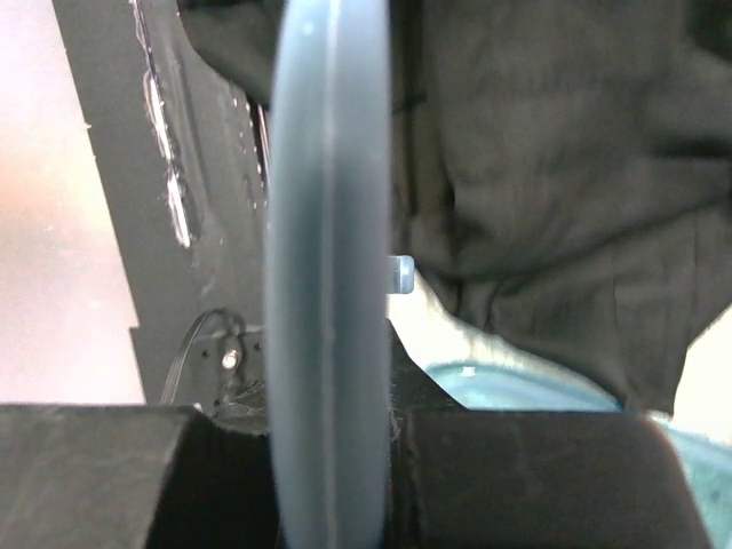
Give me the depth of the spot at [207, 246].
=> about 0.327 metres
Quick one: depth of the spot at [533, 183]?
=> about 0.264 metres
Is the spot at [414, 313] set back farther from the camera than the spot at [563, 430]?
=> yes
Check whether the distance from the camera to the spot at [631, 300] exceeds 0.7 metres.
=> no
